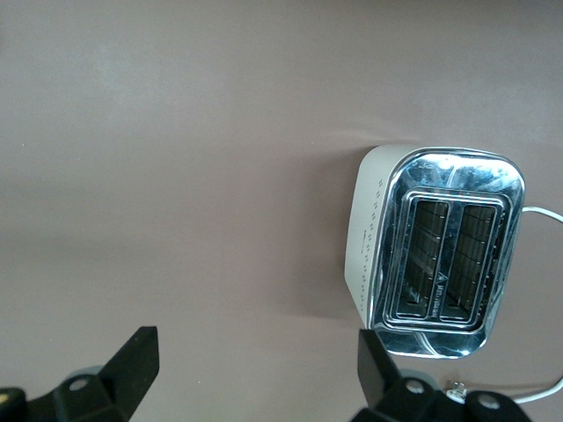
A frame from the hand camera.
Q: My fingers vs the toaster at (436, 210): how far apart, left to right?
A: 18.6 centimetres to the right
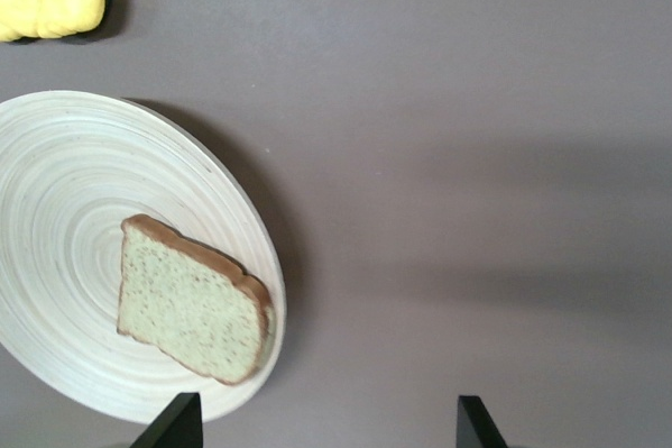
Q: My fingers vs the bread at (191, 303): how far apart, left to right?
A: 12.7 centimetres to the left
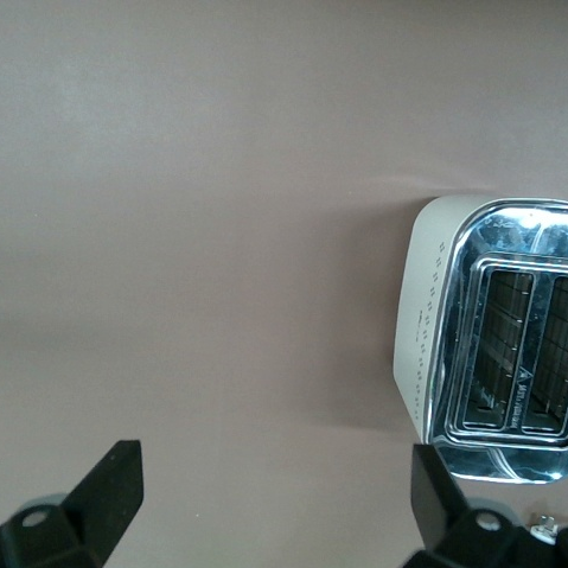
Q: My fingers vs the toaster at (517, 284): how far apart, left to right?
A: 18.5 centimetres to the right
